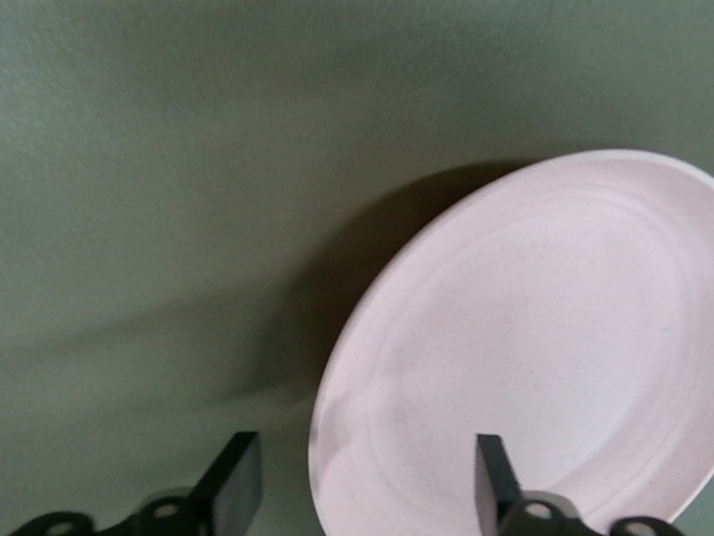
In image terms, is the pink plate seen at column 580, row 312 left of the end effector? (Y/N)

N

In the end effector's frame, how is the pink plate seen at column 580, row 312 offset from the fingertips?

right by 3.3in, up by 1.7in, forward by 2.3in

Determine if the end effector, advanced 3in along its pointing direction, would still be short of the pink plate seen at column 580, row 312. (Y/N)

N

